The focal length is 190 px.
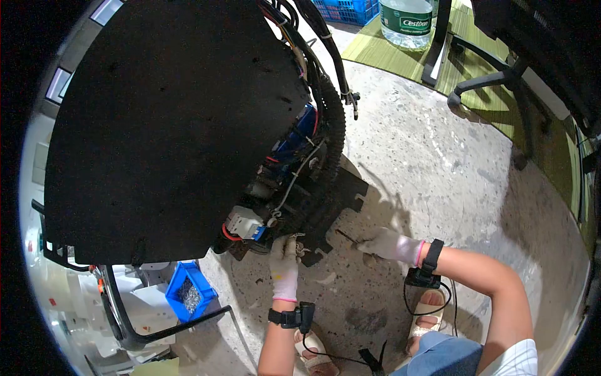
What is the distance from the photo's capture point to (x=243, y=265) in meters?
0.628

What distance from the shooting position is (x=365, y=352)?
40.0cm

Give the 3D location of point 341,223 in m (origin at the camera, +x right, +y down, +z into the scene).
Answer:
(0.079, 0.074, 0.562)

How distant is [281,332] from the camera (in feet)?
0.966

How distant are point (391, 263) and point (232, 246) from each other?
1.405ft

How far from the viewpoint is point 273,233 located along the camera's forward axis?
450 millimetres

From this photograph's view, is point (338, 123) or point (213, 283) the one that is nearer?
point (338, 123)

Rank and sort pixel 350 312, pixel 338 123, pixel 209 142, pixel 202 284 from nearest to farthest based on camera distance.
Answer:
pixel 209 142, pixel 338 123, pixel 350 312, pixel 202 284

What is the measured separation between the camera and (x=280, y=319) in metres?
0.305

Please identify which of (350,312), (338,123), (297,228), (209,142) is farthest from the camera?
(350,312)

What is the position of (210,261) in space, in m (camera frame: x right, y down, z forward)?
(-0.420, 0.256, 0.673)

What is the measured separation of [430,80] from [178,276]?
130.1 cm

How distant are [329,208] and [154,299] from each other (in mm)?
928

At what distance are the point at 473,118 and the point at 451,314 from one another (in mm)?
685

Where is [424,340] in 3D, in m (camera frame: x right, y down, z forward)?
(0.209, 0.270, 0.248)

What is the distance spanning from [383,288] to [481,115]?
71.0cm

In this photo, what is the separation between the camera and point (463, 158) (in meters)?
0.481

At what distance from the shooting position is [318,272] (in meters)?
0.553

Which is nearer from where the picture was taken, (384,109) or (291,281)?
(291,281)

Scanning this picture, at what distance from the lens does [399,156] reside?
1.764 ft

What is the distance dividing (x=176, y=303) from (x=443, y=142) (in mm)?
1286

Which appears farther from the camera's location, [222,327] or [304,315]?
[222,327]

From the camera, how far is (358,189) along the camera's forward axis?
461 millimetres
